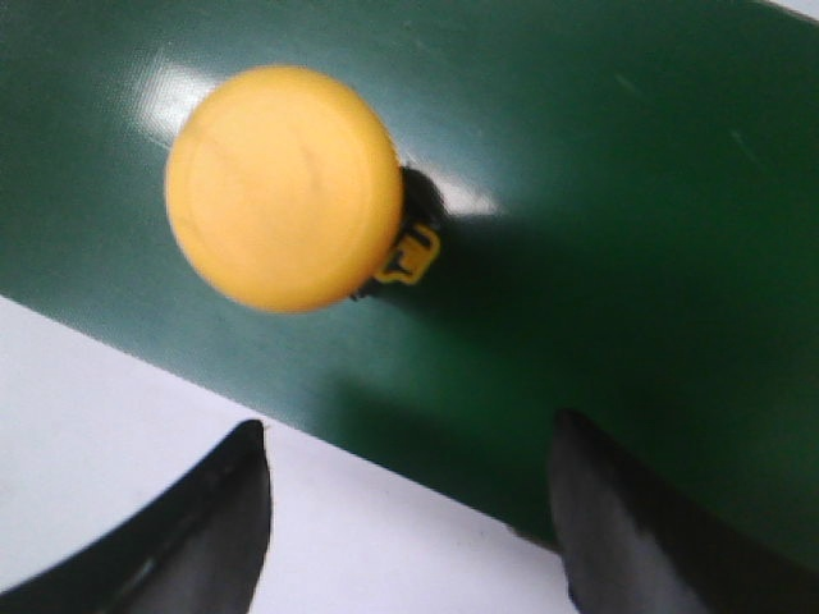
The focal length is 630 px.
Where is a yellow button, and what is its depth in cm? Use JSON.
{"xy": [286, 192], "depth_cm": 8.9}
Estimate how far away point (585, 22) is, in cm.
16.5
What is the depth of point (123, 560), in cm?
7.1
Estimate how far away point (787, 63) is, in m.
0.161
